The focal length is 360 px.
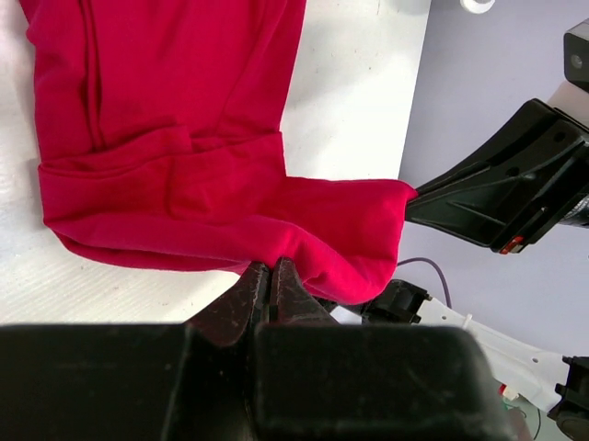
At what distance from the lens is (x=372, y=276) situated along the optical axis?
0.680 feet

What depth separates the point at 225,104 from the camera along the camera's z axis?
28.3cm

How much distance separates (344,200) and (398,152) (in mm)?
470

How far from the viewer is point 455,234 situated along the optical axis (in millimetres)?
281

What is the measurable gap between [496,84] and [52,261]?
0.684 meters

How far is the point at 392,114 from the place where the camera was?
58.7cm

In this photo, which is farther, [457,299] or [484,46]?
[457,299]

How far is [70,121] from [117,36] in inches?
2.12

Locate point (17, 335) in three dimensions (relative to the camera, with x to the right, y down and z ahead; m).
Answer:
(-0.026, 0.011, 0.034)

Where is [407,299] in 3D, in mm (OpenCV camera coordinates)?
(186, 118, 559)

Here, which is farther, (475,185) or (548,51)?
(548,51)

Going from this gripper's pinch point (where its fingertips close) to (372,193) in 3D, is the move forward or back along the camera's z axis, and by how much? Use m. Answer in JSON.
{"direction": "forward", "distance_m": 0.100}

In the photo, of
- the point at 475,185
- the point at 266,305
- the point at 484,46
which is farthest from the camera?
the point at 484,46

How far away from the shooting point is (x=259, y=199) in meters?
0.316

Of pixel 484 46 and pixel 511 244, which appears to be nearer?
pixel 511 244

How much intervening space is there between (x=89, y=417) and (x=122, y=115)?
22.1 cm

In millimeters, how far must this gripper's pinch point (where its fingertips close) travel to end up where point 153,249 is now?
74

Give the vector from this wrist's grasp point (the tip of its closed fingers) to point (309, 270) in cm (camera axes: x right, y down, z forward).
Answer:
(1.5, 0.3, 0.4)

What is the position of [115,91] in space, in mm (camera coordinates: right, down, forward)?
(-99, -77, 207)

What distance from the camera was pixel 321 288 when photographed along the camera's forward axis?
16.8cm

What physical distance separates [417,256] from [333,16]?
24.90 inches

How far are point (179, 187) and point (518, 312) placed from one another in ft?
2.591

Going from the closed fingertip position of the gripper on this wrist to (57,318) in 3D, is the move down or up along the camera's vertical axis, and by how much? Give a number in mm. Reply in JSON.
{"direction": "down", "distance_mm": 45}

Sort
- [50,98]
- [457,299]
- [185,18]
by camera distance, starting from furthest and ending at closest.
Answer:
[457,299]
[185,18]
[50,98]

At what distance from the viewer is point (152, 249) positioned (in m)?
0.187

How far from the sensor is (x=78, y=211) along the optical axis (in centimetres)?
20.9

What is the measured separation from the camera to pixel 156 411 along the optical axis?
0.102 feet
